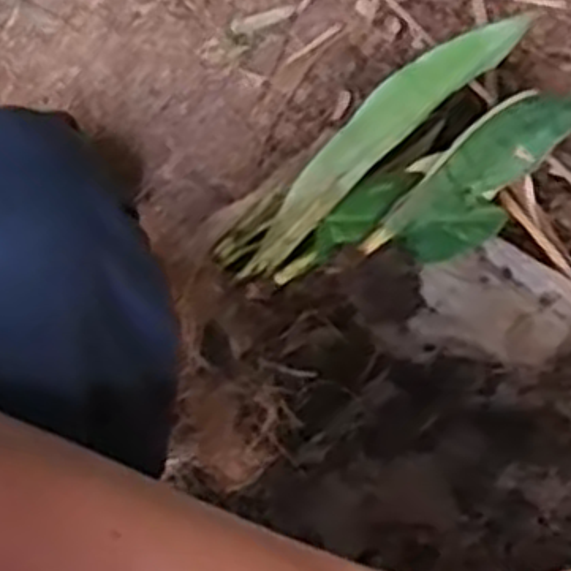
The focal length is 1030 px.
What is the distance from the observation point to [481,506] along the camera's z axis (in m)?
0.799

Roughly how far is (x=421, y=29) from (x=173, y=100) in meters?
0.281

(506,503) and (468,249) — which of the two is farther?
(468,249)

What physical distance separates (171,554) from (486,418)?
0.497 metres

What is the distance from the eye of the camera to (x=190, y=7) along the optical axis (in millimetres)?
1098

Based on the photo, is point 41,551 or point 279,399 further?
point 279,399

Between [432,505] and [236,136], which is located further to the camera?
[236,136]

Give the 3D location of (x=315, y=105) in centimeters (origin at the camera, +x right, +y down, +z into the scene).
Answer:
(2.9, -18.3, 105.1)

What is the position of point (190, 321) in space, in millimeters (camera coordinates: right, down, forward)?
(-70, 27, 753)

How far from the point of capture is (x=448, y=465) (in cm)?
81.3

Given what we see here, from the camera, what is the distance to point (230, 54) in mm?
1075

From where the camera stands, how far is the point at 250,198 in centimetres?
97.3

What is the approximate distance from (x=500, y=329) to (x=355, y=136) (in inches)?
8.49

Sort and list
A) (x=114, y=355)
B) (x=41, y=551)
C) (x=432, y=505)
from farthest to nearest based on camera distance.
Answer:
(x=432, y=505)
(x=114, y=355)
(x=41, y=551)

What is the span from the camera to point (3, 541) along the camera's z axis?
14.20 inches

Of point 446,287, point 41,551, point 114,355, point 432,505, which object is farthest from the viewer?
point 446,287

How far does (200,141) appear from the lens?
102.3cm

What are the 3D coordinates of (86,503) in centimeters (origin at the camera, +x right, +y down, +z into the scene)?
(-7.3, 8.0, 37.4)

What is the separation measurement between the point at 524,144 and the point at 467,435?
0.950ft

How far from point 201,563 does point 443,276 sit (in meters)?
0.600

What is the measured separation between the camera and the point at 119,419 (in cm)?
45.3

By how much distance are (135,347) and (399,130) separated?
57.8 cm

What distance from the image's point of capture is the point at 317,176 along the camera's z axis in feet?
3.129
